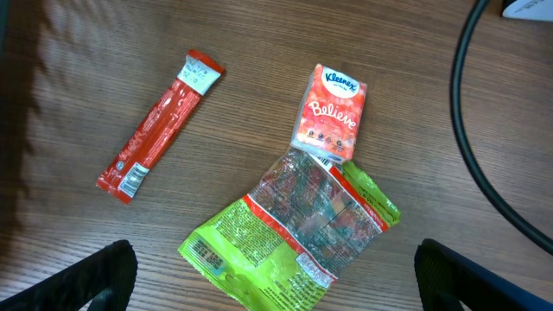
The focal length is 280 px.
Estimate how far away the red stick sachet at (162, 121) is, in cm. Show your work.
Actual size ~ 15.2 cm
Opposite edges: (111, 193), (209, 57)
Size in the image = sqrt((209 - 111)**2 + (193 - 57)**2) = 168 px
Distance from the camera = focal length * actual size / size in the image = 280 * 15.2 / 168 = 25.3 cm
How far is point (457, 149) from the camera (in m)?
0.296
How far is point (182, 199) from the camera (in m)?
0.267
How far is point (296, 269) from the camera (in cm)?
26.4
